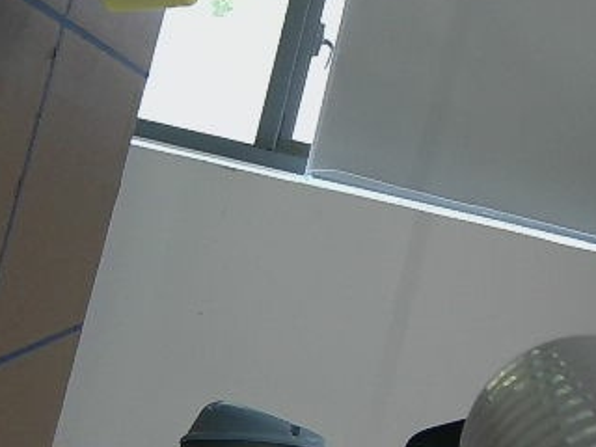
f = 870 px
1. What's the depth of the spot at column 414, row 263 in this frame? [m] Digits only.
2.46
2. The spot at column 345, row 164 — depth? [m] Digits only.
2.56
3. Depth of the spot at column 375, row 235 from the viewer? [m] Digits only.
2.46
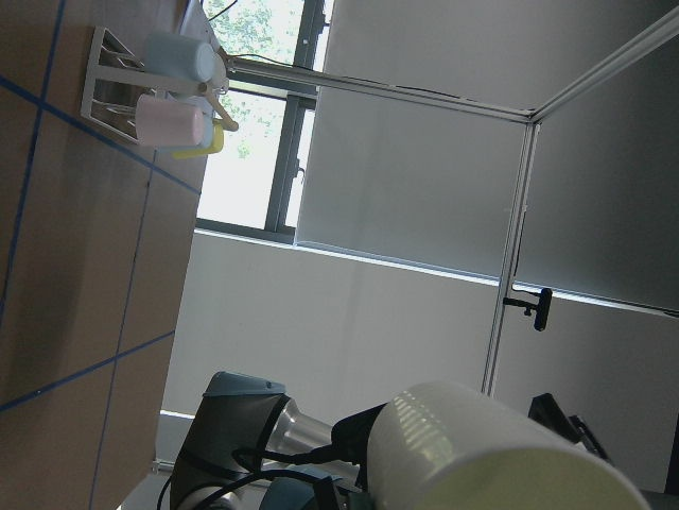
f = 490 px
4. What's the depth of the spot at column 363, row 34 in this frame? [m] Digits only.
2.60
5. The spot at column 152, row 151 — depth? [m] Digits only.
1.00
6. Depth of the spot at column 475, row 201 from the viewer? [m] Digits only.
2.62
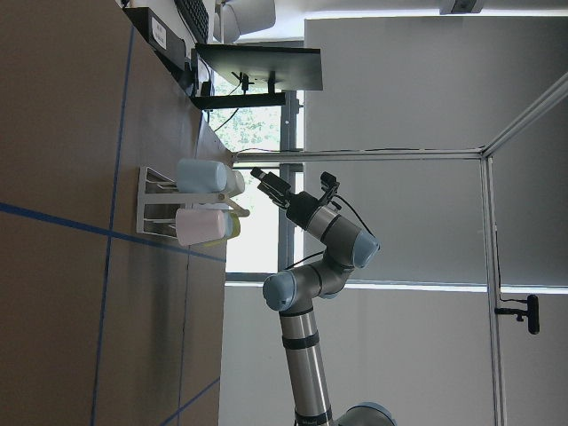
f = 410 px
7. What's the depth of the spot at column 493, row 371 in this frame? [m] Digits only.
1.32
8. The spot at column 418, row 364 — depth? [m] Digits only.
2.39
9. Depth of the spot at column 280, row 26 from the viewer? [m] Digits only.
2.86
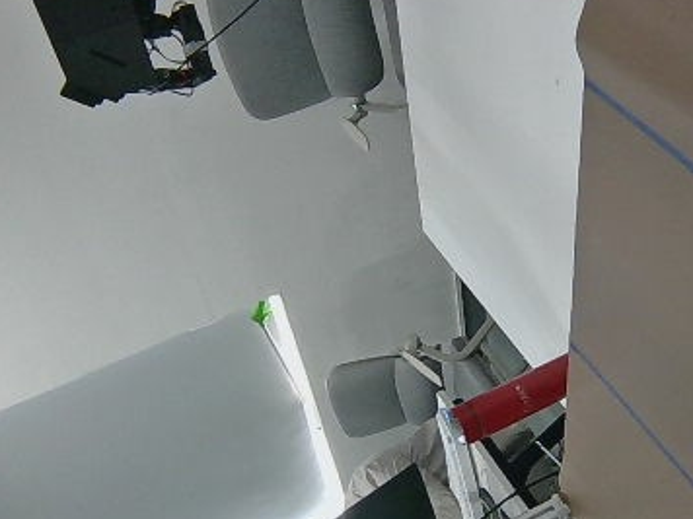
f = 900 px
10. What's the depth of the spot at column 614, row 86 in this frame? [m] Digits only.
0.83
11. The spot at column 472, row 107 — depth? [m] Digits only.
1.43
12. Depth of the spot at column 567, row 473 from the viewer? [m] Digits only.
1.36
